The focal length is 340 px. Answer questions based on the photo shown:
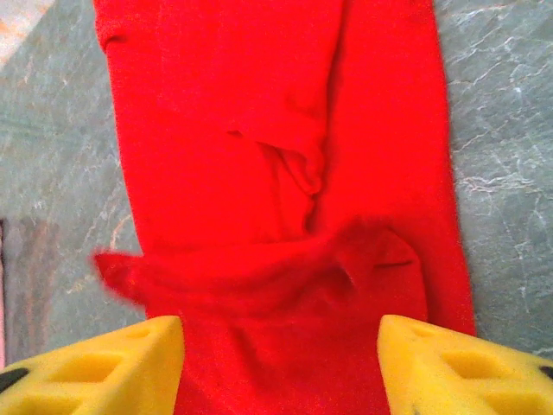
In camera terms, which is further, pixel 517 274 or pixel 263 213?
pixel 263 213

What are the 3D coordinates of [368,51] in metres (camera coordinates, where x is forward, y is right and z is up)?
(0.143, 0.038, 0.065)

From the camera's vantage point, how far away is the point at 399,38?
13.7 cm

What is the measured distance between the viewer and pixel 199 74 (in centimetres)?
19.7

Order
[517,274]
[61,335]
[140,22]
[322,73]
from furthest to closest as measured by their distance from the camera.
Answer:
1. [61,335]
2. [140,22]
3. [322,73]
4. [517,274]

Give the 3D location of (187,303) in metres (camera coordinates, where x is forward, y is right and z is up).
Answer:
(0.181, -0.049, -0.053)

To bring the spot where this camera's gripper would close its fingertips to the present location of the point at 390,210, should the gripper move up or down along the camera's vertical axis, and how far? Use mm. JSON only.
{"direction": "up", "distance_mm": 33}

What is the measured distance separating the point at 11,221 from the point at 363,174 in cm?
47.2

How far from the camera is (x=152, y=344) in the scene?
7.4 centimetres

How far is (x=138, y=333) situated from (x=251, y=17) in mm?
165

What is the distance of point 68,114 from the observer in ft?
1.106

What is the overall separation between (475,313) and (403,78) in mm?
95

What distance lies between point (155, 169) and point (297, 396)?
14.7 cm

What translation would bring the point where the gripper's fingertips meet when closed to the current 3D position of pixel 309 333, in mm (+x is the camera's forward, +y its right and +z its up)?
(54, 13, -21)

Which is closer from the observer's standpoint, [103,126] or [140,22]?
[140,22]

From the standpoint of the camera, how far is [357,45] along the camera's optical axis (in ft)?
0.480

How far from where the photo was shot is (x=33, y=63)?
401 millimetres

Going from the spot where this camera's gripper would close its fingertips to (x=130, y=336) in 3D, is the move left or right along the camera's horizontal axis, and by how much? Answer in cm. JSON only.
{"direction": "left", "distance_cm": 3.5}

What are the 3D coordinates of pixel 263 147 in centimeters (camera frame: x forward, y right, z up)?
(16.8, -0.8, 2.8)

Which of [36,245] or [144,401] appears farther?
[36,245]

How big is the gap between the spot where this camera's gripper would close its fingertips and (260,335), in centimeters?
7.5

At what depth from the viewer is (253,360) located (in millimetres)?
164

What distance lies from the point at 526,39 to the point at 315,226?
0.343 feet

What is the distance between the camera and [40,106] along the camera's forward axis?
1.258 feet

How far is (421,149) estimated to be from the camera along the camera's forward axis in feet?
0.428

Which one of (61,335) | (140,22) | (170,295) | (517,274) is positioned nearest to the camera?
(517,274)

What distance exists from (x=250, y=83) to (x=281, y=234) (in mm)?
81
